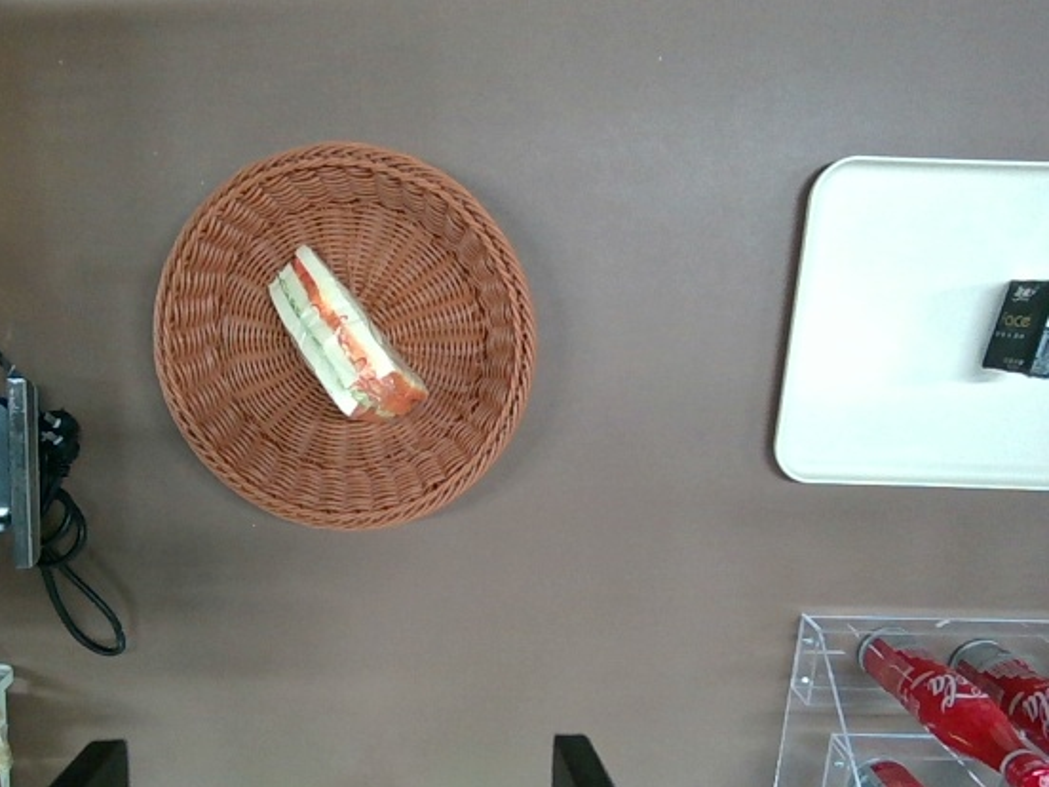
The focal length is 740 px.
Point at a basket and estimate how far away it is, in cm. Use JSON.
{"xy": [221, 422], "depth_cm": 60.2}
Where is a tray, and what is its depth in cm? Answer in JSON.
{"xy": [897, 403], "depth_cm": 62.5}
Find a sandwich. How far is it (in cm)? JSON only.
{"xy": [344, 335], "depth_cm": 51.4}
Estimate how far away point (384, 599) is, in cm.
67.5
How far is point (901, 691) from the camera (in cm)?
62.1
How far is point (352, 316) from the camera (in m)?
0.52
